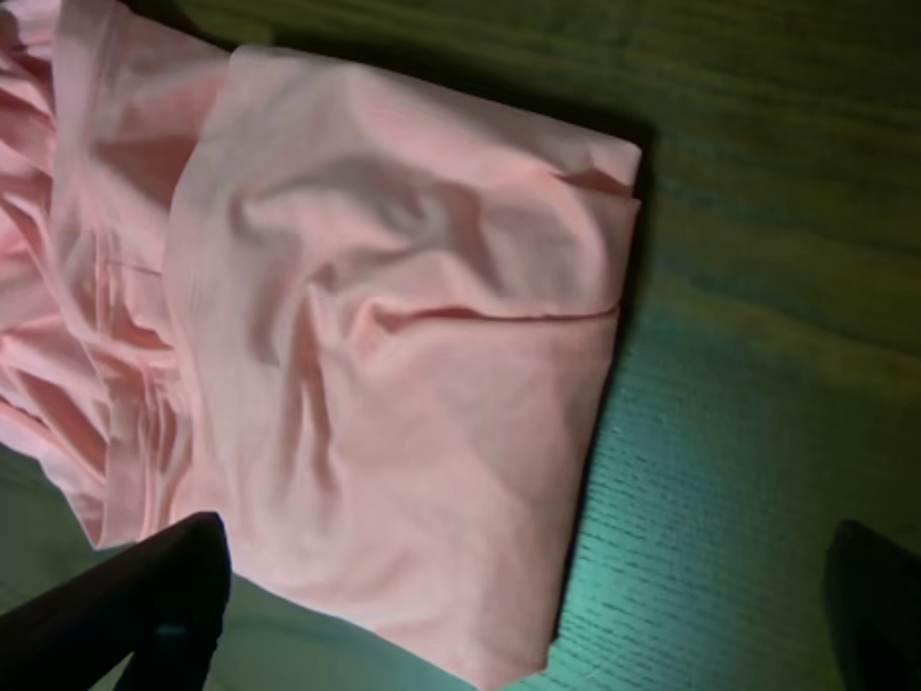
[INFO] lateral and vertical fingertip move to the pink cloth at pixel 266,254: Left 91mm / up 4mm
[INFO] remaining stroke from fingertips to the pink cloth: 141mm
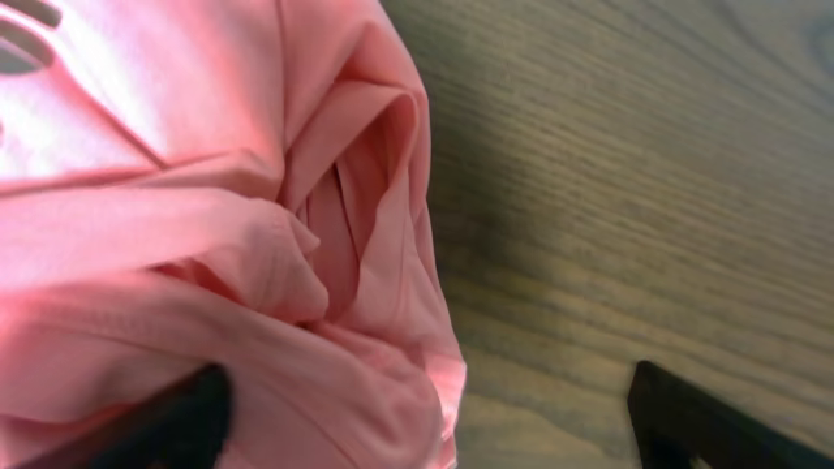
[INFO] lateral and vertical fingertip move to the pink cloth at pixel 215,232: Left 48mm / up 29mm
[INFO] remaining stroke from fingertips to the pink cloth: 19mm
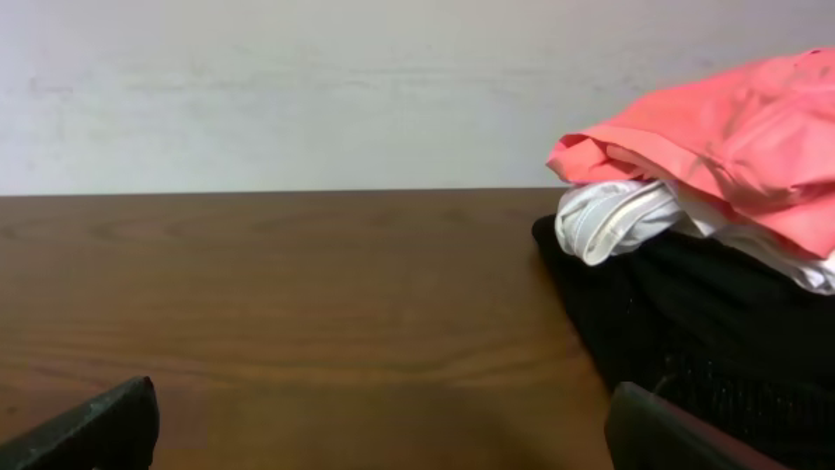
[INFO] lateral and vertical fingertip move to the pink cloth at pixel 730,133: Right 182mm / up 29mm
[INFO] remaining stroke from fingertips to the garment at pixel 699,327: 156mm
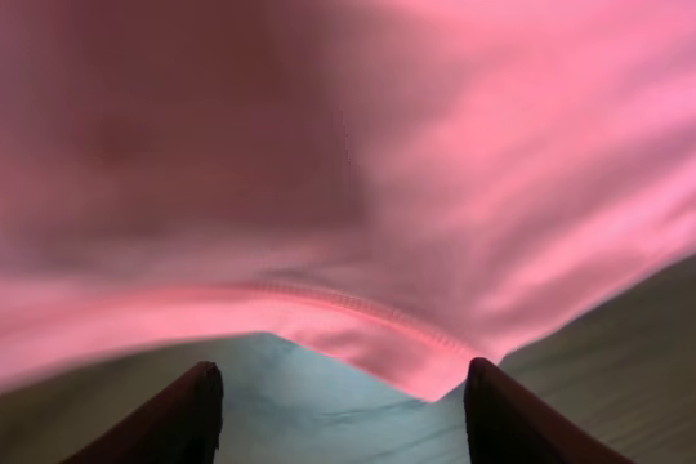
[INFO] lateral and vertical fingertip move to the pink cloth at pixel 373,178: Right 14mm / up 26mm
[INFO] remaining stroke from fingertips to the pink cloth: 65mm
